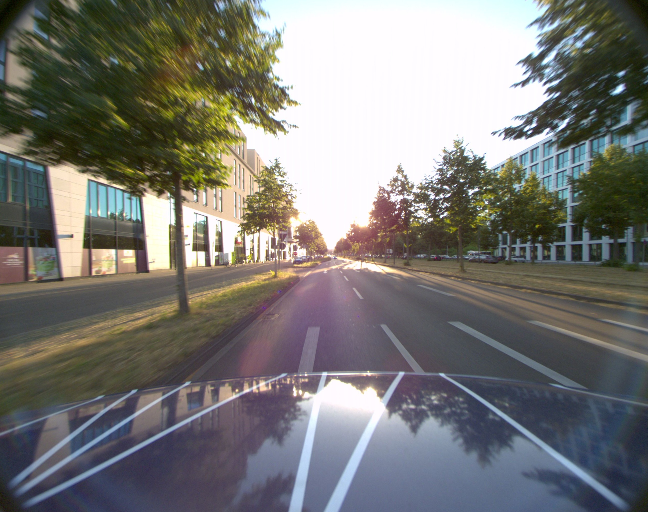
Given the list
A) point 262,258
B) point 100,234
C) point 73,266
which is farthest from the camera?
point 262,258

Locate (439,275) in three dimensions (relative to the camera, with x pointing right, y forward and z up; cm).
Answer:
(746, 1482, -113)

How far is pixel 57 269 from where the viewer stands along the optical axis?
45.3 ft

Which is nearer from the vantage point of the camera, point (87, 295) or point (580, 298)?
point (580, 298)

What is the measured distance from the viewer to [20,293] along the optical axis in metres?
10.4

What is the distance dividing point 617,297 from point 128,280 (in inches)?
953

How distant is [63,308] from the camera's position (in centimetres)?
796

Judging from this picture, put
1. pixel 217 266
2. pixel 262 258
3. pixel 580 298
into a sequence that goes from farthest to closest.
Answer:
1. pixel 262 258
2. pixel 217 266
3. pixel 580 298

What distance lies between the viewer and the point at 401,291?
9937 mm

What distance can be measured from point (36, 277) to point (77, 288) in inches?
121

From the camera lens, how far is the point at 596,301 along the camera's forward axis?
6347 mm

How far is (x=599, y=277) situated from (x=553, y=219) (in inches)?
1023

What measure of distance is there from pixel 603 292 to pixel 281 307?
11.1m

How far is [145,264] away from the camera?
2043 centimetres

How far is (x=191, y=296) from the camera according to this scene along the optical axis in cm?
1020

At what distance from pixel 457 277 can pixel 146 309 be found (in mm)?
14612

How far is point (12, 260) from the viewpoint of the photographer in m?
11.8

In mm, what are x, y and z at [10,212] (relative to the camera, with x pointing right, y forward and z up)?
(-16335, 11801, 2366)

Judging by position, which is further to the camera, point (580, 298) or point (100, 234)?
point (100, 234)

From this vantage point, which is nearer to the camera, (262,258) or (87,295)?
(87,295)

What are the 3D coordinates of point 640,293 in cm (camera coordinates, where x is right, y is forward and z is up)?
(1113, 805, -123)

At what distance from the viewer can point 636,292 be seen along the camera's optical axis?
812 centimetres

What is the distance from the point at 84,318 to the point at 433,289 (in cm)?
1234
